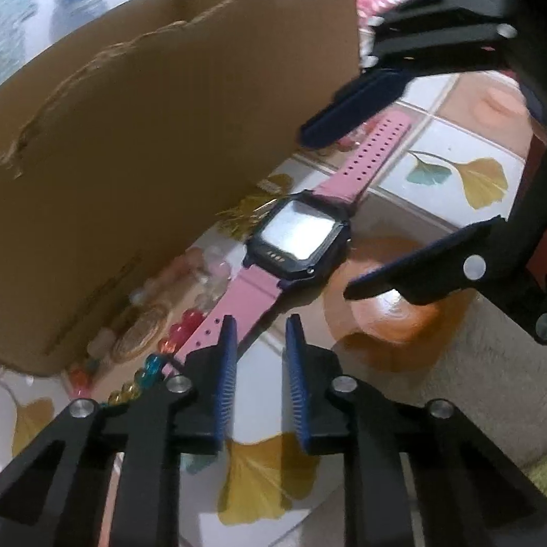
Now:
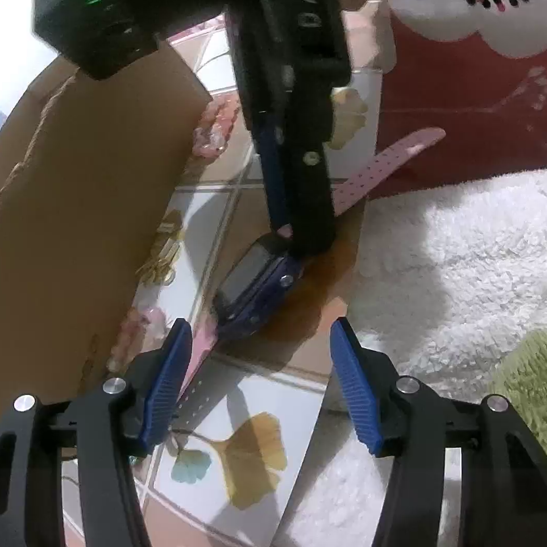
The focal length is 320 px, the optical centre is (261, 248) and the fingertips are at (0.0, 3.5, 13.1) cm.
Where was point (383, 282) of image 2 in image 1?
[463, 352]
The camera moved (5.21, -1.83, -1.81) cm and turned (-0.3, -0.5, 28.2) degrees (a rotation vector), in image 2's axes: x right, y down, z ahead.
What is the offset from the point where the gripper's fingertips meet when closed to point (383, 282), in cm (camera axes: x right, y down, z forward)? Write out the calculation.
Same point in image 1: (463, 352)
Lens distortion: too large to triangulate
Depth ≈ 13.8 cm
Right of the camera ≈ 5.6 cm
Down from the camera ≈ 1.6 cm
Offset = (right, down, depth) − fingertips = (5.6, 1.6, 13.8) − (0.0, 3.5, 13.1) = (5.6, -1.9, 0.7) cm
Between the fingers? no
